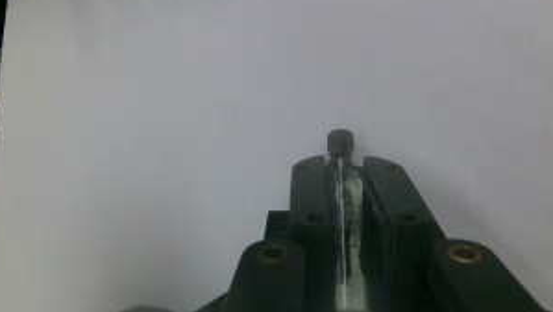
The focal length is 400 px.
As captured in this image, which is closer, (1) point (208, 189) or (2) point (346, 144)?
(2) point (346, 144)

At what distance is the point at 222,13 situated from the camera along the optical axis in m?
0.18

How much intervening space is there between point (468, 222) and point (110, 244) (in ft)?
0.35

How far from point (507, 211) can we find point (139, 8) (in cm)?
18.0

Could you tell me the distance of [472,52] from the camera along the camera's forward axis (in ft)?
0.43

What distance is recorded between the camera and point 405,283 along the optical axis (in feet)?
0.23

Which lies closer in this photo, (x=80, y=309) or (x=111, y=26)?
(x=80, y=309)

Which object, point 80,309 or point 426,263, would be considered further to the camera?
point 80,309

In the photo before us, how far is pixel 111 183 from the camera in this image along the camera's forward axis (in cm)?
14.4

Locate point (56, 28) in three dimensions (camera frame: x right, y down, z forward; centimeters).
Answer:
(-10.8, -6.3, 20.8)

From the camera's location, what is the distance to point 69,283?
0.13m

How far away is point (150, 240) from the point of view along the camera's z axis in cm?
12.7

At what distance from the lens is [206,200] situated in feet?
0.42

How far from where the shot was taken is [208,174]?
0.13 m

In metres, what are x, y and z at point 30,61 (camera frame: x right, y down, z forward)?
(-0.115, -0.044, 0.199)

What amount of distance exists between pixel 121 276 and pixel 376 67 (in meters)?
0.11

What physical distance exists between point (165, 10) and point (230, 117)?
7.9cm
